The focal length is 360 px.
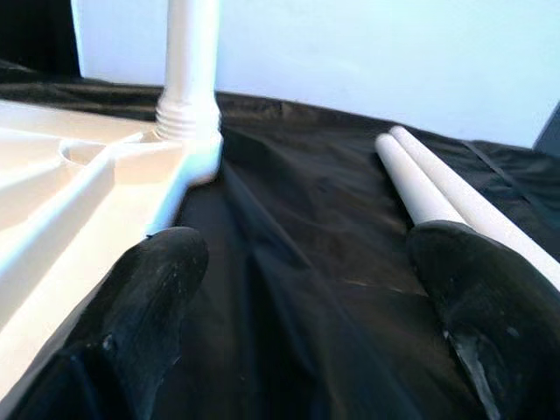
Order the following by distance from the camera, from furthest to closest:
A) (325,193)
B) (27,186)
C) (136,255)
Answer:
(325,193) → (27,186) → (136,255)

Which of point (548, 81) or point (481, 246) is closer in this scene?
point (481, 246)

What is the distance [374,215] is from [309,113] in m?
0.253

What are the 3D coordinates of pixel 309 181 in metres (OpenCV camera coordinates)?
(0.025, -0.022, 0.300)

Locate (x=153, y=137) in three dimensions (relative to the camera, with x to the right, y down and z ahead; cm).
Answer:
(-10.4, -5.7, 28.7)

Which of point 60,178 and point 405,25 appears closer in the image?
point 60,178

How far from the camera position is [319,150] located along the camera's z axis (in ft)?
1.254

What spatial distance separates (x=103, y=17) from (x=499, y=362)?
54.3cm

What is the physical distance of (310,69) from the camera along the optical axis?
471 mm

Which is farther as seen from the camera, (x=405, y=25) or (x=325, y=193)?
(x=405, y=25)

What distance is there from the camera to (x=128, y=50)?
1.515 ft

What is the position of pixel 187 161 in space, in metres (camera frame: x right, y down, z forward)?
(-0.068, -0.034, 0.256)

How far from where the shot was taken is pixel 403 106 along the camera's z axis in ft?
1.634

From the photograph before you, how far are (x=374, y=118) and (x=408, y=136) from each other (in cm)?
12.5

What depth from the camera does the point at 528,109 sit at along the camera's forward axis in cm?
51.7

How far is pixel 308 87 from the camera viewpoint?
47.9 cm

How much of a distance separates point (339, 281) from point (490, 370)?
0.383 ft

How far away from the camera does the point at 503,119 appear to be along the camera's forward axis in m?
0.518

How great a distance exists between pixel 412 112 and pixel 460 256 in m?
0.471

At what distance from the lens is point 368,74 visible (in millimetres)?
479

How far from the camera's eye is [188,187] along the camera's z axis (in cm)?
26.3

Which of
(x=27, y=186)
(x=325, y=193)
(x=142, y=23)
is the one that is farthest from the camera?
(x=142, y=23)
